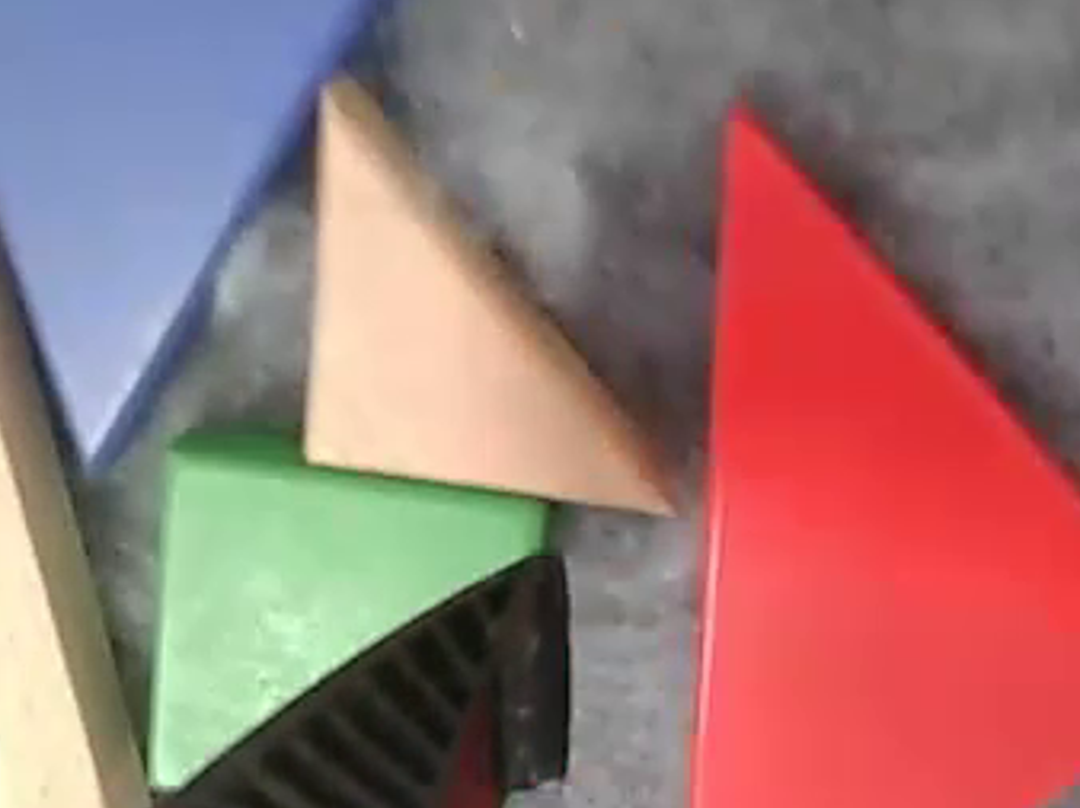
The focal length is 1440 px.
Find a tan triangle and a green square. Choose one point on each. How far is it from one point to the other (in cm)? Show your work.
Tan triangle: at (432, 346), depth ≈ 12.9 cm
Green square: at (305, 605), depth ≈ 13.7 cm
Gap in the image plane ≈ 2.8 cm
Depth gap = 13.7 − 12.9 = 0.8 cm
Distance = √(gap in the image plane² + depth gap²) = √(2.8² + 0.8²) = 2.9 cm
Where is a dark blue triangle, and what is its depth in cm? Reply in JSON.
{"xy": [145, 91], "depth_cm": 12.3}
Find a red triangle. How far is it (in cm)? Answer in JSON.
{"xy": [880, 586], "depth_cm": 13.6}
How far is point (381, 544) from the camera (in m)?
0.135
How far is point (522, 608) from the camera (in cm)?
11.5
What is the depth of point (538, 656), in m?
0.115
